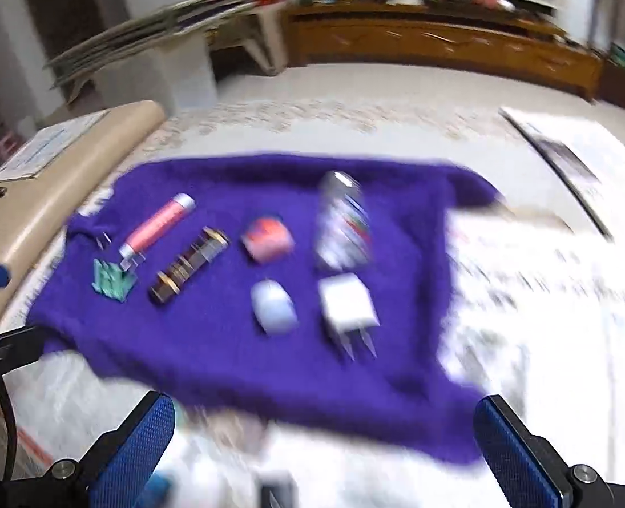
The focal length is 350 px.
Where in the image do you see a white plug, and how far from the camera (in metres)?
[347,306], 0.207 metres

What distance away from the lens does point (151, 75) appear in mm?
1273

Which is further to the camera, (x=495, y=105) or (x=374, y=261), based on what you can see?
(x=495, y=105)

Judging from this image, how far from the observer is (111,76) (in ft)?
4.249

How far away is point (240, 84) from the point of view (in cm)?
187.7

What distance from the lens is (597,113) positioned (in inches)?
52.28

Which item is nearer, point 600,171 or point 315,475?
point 315,475

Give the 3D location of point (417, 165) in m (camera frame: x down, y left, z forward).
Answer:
(-0.077, -0.088, 0.282)

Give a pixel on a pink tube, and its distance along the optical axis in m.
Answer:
(158, 229), 0.317 m

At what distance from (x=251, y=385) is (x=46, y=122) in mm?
3861

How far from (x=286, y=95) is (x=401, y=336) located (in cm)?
167.7

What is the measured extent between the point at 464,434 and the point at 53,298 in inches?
13.27

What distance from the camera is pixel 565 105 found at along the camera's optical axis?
1.374 m

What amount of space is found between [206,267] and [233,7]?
1620 mm

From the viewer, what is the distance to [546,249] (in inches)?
9.83

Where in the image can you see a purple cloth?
(216,357)

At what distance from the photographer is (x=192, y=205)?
0.341 m

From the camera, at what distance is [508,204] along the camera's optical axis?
29.4cm

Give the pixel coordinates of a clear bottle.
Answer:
(344, 226)

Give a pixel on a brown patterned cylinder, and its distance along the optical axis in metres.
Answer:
(190, 266), 0.273 metres

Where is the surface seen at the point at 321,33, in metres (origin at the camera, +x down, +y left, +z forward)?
(-1.292, -0.041, 1.759)

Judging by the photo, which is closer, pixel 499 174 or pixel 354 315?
pixel 354 315

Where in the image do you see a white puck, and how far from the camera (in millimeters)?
(273,309), 221 millimeters
